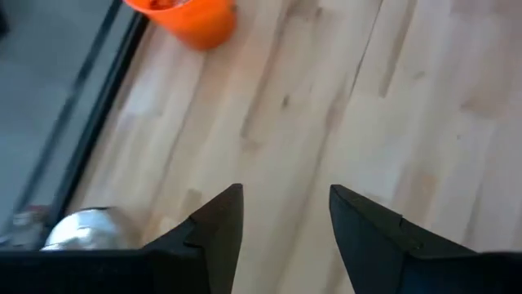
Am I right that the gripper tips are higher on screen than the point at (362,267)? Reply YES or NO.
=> YES
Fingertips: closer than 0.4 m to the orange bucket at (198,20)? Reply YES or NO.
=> YES
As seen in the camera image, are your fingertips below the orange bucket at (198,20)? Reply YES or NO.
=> YES
